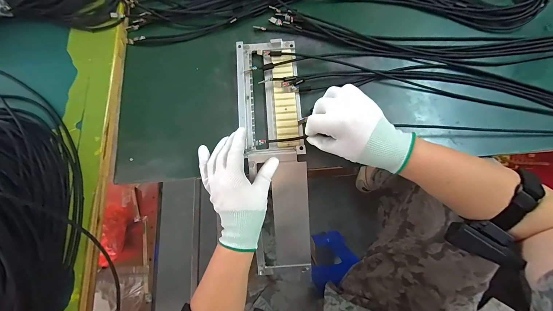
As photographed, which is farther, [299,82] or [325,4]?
[325,4]

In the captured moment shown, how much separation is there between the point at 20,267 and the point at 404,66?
589 mm

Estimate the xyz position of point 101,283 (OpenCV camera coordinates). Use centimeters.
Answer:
(-46.6, 33.9, 62.1)

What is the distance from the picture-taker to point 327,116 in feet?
0.959

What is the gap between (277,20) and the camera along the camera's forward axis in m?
0.411

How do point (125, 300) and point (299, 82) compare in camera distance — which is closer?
point (299, 82)

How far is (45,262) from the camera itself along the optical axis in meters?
0.293

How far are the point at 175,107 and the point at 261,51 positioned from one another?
173mm

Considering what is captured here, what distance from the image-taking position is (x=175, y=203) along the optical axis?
90.3cm

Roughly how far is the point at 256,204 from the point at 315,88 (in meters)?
0.214

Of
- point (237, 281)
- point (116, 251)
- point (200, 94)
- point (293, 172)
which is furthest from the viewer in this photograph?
point (116, 251)

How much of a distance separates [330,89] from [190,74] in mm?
240

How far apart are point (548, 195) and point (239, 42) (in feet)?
1.514

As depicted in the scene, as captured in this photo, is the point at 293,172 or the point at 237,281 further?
the point at 293,172

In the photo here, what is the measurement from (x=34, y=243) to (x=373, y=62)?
0.544 meters

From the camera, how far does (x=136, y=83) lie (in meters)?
0.387

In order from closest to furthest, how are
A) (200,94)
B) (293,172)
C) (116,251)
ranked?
(293,172)
(200,94)
(116,251)

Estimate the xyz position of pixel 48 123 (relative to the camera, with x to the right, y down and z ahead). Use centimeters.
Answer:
(-35.8, -5.1, 36.8)

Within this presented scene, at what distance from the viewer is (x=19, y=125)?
343mm

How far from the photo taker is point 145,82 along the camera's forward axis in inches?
15.25

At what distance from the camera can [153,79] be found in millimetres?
390

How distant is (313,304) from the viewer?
45.5 centimetres

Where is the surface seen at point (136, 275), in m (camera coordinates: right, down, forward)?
(-0.385, 0.329, 0.641)
